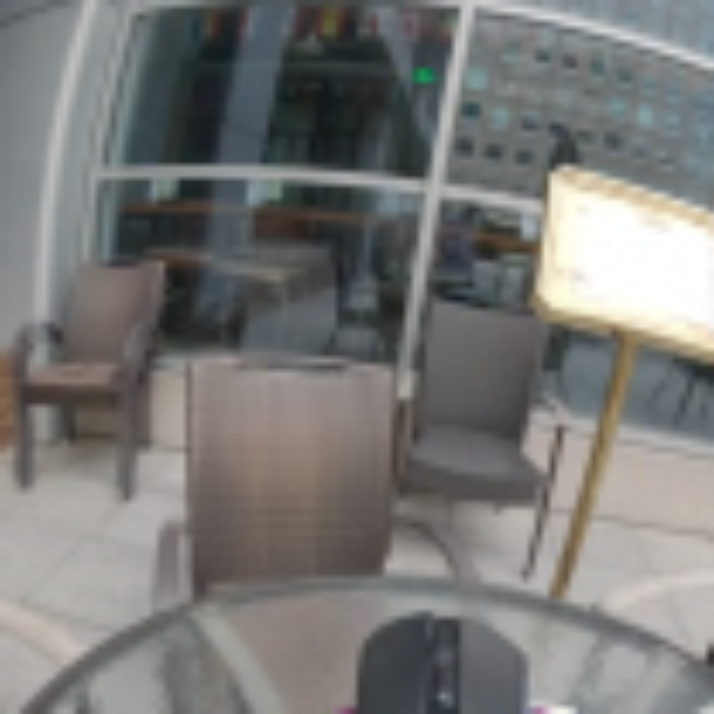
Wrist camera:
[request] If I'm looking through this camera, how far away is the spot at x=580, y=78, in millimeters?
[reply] 2495 millimeters.
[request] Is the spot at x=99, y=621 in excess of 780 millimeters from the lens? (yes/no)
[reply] yes
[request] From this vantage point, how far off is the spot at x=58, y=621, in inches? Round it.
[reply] It's about 63 inches away.
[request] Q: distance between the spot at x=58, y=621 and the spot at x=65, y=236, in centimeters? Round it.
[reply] approx 198 centimeters
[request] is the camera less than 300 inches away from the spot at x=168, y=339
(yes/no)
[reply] yes
